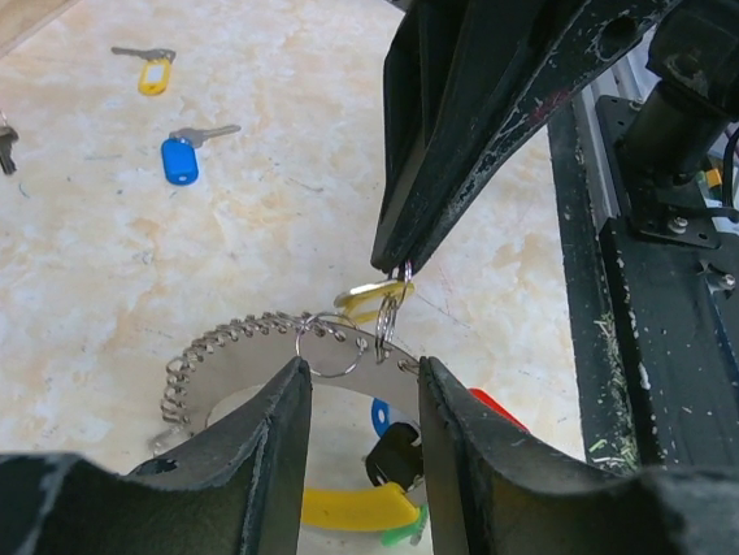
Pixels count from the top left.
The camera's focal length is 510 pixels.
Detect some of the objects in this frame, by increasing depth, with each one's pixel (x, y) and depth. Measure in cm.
yellow plastic handle: [381, 508]; 20.2 cm
blue key tag: [178, 156]; 35.3 cm
silver key: [194, 137]; 37.8 cm
silver key: [157, 53]; 43.9 cm

